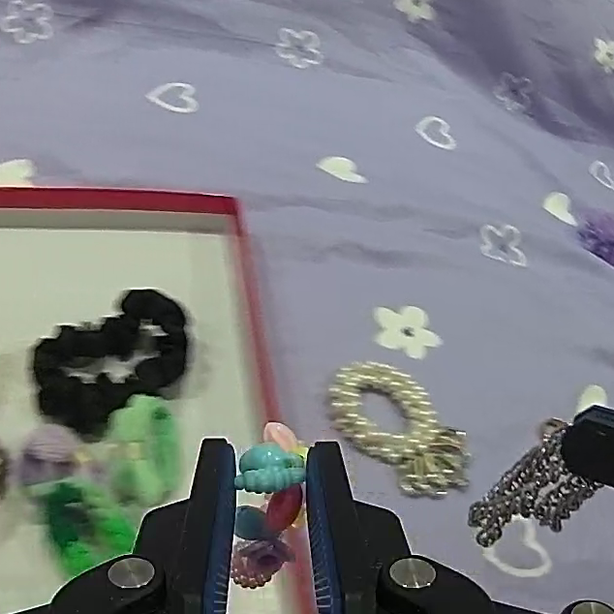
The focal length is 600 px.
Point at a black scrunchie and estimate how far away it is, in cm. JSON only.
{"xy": [77, 403], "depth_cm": 26.2}
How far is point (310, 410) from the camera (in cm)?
30.6
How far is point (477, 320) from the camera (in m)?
0.384
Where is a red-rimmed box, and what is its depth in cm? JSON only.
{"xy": [34, 259], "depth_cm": 33.9}
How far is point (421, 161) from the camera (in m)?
0.494
